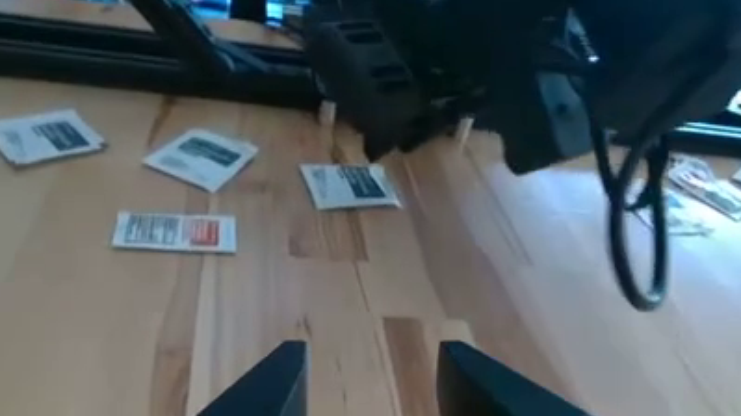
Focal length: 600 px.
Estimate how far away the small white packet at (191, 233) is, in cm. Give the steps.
True size ≈ 6.2 cm
Opposite edges: (114, 230), (235, 235)
Apparent size = √((235 - 114)² + (235 - 230)²) = 121 px
Distance from the camera = focal length · true size / apparent size = 600 · 6.2 / 121 = 30.7 cm
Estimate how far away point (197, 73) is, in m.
0.437
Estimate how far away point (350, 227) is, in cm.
34.7
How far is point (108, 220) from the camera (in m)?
0.316
